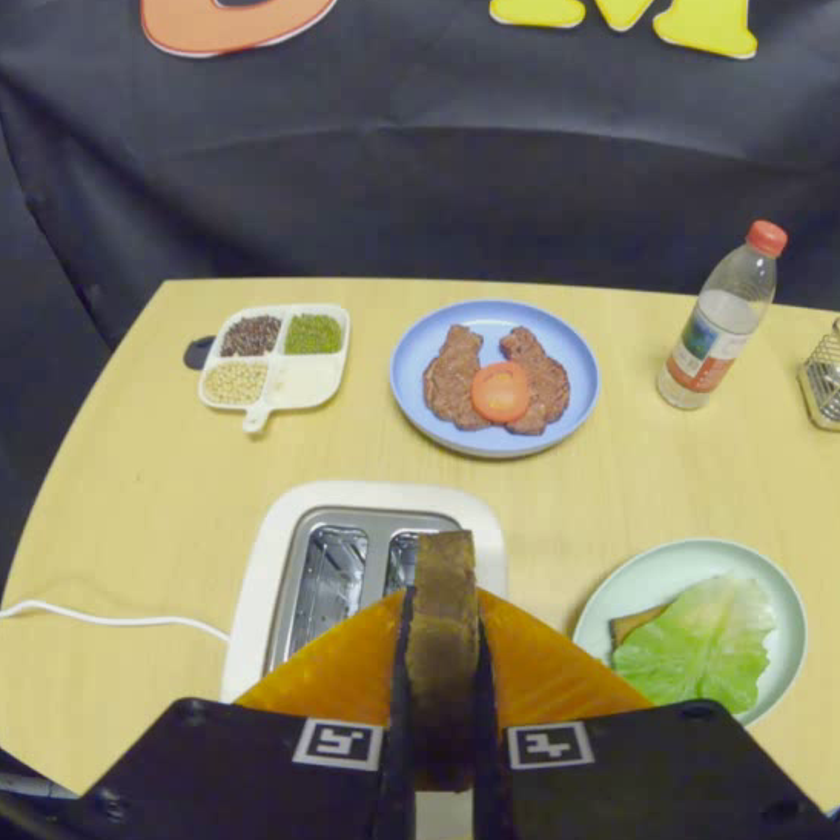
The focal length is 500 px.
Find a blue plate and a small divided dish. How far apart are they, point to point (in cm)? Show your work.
Blue plate: pixel (490, 318), depth ≈ 55.9 cm
Small divided dish: pixel (264, 380), depth ≈ 47.4 cm
Gap in the image plane ≈ 24.5 cm
Depth gap = 55.9 - 47.4 = 8.5 cm
Straight-line distance = √(gap in the image plane² + depth gap²) = √(24.5² + 8.5²) = 25.9 cm
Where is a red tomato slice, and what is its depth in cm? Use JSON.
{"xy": [504, 380], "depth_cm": 47.6}
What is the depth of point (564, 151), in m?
0.592
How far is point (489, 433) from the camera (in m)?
0.456
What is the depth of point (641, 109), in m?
0.532
